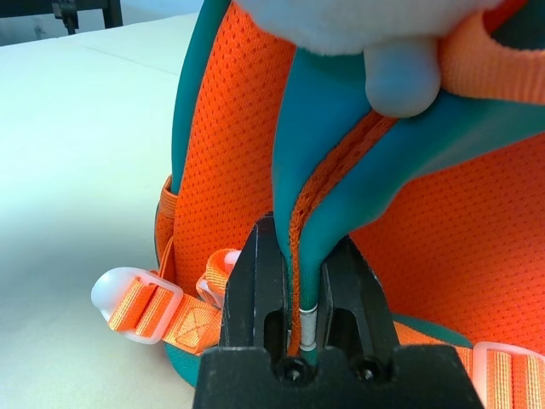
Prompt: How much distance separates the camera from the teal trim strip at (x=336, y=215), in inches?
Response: Looks like 3.3 in.

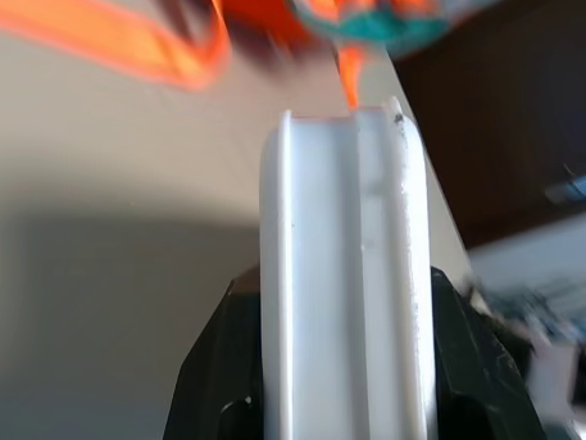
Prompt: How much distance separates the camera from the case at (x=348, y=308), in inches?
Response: Looks like 3.2 in.

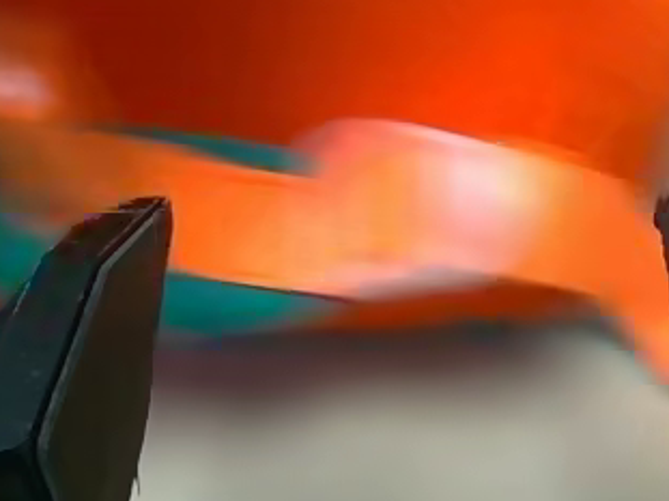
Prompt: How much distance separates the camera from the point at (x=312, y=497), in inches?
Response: Looks like 7.9 in.

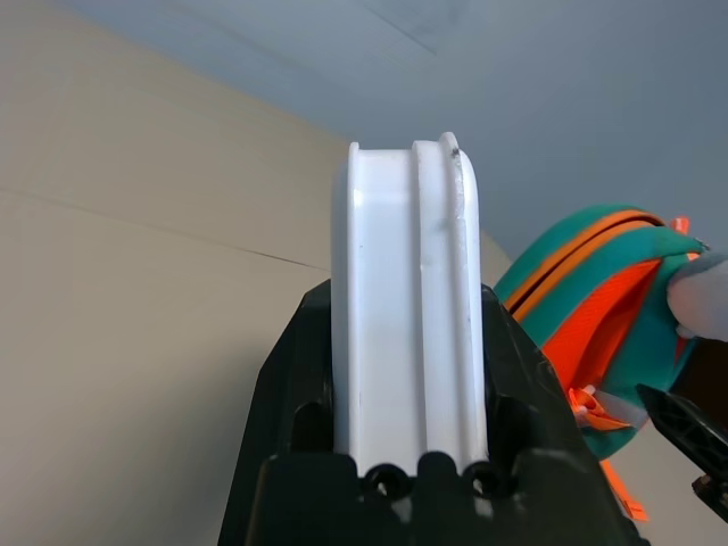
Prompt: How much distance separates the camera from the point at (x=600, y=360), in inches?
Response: Looks like 14.3 in.

